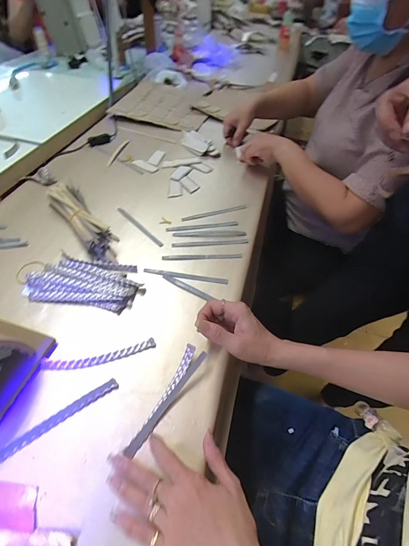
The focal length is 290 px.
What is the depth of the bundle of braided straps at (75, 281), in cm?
46.4
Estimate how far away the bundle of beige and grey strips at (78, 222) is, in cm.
54.5
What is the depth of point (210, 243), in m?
0.549
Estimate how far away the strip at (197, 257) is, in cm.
52.7
